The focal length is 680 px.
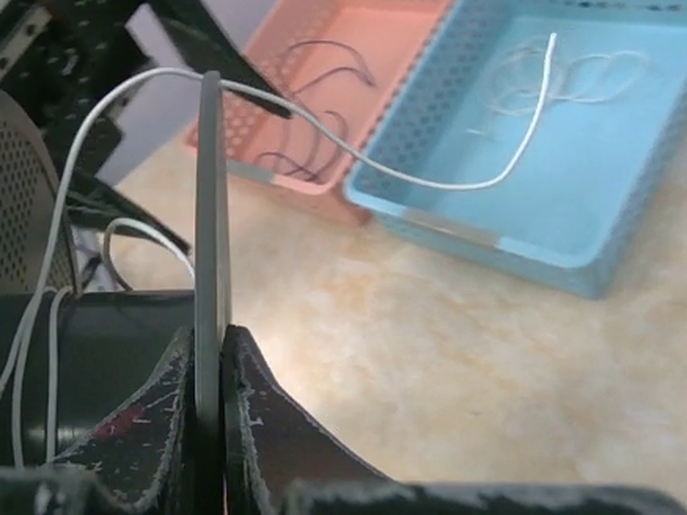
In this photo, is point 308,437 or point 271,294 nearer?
point 308,437

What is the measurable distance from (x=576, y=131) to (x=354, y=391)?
0.296 m

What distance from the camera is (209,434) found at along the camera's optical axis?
87 millimetres

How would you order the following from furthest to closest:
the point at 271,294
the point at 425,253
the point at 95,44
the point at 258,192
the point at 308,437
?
the point at 258,192
the point at 271,294
the point at 425,253
the point at 95,44
the point at 308,437

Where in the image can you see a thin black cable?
(368, 76)

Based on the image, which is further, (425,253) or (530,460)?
(425,253)

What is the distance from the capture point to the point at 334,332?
621mm

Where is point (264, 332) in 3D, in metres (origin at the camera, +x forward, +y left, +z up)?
(0.648, 0.077, -0.071)

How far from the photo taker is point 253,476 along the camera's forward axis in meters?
0.073

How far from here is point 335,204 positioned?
0.620 m

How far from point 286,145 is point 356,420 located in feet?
1.072

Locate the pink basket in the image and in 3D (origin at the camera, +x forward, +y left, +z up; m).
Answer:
[357, 14], at (0.817, -0.014, 0.289)

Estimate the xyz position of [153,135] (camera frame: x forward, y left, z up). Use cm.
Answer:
(88.8, 25.7, 16.4)

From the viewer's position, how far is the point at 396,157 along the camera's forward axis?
2.066 feet

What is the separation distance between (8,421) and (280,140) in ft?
2.091

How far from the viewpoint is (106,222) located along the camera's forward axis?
331mm

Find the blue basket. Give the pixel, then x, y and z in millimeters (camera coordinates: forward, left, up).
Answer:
(599, 54), at (650, -227, 184)

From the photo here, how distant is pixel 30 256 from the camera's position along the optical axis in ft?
0.624

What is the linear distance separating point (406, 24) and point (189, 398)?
0.735 meters

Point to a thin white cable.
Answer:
[450, 184]

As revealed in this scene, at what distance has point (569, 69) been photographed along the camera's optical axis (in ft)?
2.153
